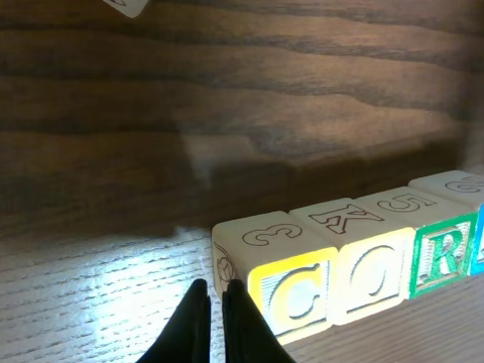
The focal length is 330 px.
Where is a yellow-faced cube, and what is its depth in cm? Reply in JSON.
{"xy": [372, 238], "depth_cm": 9.9}
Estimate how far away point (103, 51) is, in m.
0.089
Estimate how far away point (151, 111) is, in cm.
9.7
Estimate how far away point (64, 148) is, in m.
0.092
